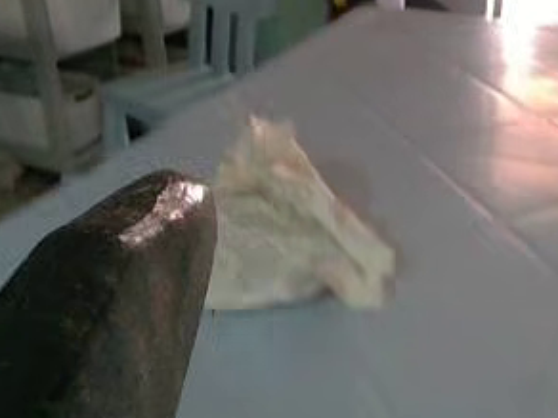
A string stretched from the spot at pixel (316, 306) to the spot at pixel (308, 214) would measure four centimetres.
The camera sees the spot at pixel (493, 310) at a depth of thirty-two centimetres.
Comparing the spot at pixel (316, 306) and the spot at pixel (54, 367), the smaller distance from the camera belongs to the spot at pixel (54, 367).
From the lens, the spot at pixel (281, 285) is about thirty-four centimetres away.
